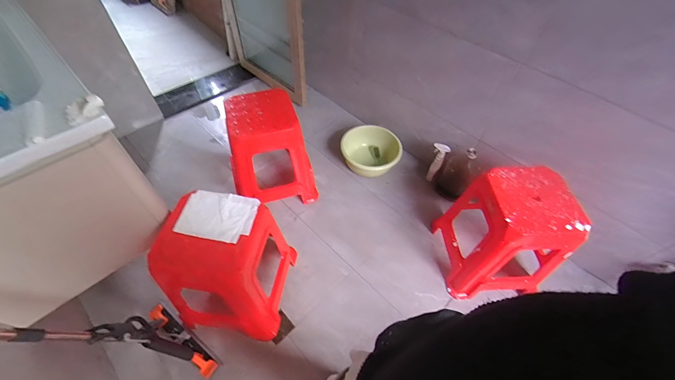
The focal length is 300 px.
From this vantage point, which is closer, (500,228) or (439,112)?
(500,228)

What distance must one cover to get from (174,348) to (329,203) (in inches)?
35.36

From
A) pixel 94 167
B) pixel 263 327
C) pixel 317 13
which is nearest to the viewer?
pixel 94 167

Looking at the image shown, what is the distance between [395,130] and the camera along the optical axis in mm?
1873

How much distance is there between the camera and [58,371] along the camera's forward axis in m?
0.85

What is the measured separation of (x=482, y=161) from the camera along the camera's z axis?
1.54m

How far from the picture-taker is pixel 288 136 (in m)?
1.26

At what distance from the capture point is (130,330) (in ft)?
2.85

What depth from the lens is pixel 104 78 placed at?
157.1 cm

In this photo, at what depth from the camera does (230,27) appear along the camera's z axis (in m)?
2.14

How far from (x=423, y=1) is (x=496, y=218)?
0.92 metres

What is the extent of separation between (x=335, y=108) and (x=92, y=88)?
4.341 ft

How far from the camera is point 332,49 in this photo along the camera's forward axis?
1.90 m

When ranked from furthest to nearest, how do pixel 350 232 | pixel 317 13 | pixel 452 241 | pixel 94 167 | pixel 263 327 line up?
pixel 317 13 → pixel 350 232 → pixel 452 241 → pixel 263 327 → pixel 94 167

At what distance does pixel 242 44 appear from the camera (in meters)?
2.07

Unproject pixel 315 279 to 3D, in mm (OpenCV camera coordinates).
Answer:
(-99, 407, 1359)

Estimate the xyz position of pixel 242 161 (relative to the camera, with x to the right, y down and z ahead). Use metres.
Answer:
(-0.409, -0.120, 1.275)

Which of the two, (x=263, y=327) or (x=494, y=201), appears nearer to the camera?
(x=494, y=201)

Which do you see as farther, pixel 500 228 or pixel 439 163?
pixel 439 163

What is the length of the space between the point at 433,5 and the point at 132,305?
5.705 feet

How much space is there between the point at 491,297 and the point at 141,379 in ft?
4.83

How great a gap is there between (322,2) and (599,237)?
187.0 cm

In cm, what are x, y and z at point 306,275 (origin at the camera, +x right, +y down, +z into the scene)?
(-14.3, 39.4, 136.5)
